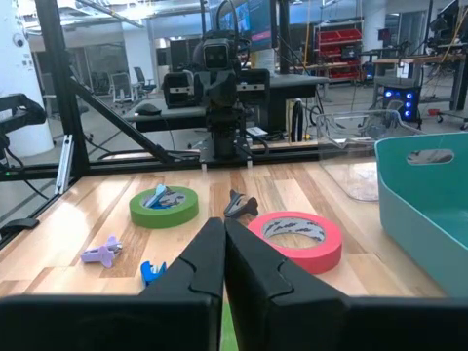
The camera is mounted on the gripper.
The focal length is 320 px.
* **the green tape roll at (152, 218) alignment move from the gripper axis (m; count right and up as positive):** -0.078, -0.185
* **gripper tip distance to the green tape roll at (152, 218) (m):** 0.407
